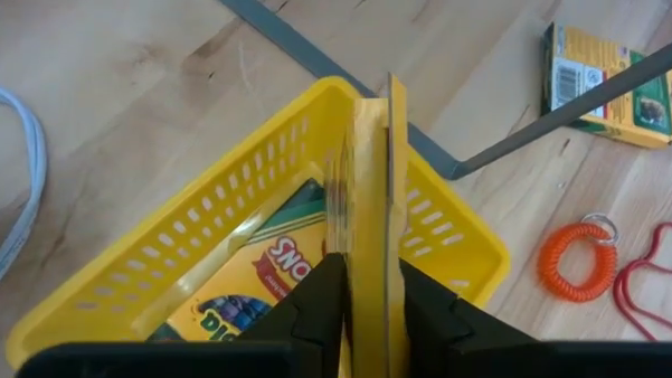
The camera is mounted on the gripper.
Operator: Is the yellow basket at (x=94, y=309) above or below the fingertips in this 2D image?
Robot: Below
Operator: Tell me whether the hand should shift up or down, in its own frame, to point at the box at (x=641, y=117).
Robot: Up
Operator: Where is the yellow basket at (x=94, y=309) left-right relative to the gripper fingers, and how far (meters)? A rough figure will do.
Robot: 0.10 meters to the left
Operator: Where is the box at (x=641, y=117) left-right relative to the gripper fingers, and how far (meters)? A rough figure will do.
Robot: 0.21 meters to the right
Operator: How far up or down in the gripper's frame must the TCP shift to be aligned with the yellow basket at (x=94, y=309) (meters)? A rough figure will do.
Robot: 0.03 meters down
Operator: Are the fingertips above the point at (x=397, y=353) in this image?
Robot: Yes
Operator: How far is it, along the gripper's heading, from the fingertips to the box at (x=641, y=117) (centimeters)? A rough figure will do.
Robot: Approx. 16 centimeters
